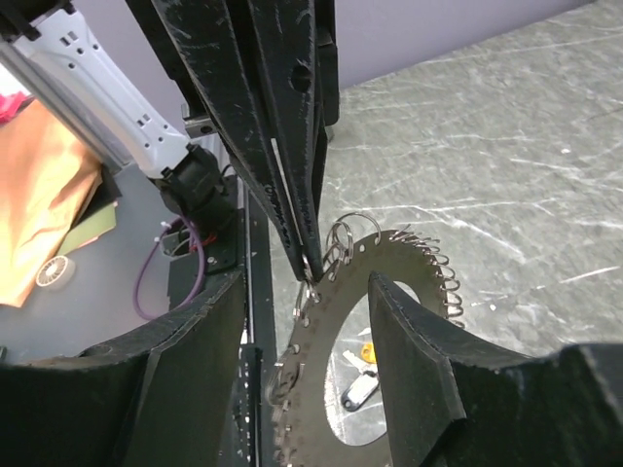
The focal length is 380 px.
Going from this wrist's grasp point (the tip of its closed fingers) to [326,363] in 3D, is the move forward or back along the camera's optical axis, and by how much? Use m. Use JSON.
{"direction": "forward", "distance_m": 0.019}

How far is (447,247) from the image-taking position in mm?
482

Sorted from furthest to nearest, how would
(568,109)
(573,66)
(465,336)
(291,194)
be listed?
1. (573,66)
2. (568,109)
3. (291,194)
4. (465,336)

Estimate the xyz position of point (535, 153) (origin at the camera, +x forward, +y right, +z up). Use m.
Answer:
(0.529, 0.302, 0.109)

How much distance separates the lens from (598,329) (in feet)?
1.239

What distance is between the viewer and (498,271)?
0.443 meters

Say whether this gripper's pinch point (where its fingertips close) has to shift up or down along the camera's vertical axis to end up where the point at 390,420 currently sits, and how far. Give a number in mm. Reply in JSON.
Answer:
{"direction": "down", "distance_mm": 32}

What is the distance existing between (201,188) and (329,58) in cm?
40.2

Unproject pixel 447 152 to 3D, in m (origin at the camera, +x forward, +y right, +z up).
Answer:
(0.578, 0.195, 0.120)

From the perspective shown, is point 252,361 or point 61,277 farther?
point 61,277

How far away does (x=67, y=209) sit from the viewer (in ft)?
2.448

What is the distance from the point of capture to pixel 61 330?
591 millimetres

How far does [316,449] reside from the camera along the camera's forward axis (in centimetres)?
16.5

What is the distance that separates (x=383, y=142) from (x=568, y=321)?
37.5 cm

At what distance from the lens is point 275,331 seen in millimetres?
484

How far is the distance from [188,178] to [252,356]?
24.8cm

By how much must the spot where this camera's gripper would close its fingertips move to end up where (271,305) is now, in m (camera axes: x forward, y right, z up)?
(0.361, -0.058, -0.081)

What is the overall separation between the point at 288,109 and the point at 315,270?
0.066m

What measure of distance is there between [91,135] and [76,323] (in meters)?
0.389

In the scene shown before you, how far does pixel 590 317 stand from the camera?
386 mm

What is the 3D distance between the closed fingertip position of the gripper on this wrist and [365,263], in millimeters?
46

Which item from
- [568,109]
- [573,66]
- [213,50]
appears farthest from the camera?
[573,66]

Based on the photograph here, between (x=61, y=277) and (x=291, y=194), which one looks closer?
(x=291, y=194)

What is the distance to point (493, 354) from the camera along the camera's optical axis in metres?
0.070

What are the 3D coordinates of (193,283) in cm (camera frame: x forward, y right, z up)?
(56.4, -18.5, -7.7)

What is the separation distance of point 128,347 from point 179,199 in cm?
48.0

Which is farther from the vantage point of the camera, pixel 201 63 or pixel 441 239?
pixel 441 239
